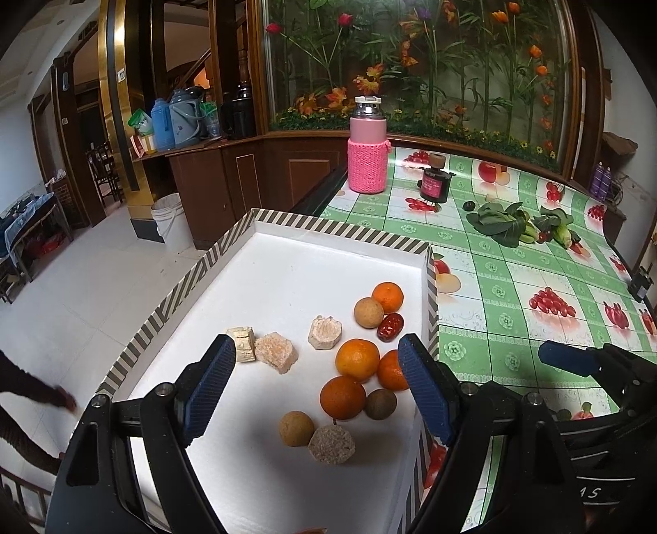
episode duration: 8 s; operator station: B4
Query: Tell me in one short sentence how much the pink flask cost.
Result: I can't tell the flask's price from the photo.
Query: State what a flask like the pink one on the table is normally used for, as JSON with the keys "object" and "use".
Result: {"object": "pink flask", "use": "holding and carrying drinks"}
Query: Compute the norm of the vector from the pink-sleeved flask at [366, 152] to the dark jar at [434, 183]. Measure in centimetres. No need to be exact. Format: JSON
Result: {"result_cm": 14}
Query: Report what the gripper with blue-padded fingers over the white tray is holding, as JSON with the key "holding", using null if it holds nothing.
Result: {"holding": null}
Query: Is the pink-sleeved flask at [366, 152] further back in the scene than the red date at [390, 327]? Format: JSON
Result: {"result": true}
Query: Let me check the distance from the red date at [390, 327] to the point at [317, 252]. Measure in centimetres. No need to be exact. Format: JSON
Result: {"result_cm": 13}
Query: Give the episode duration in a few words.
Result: 8 seconds
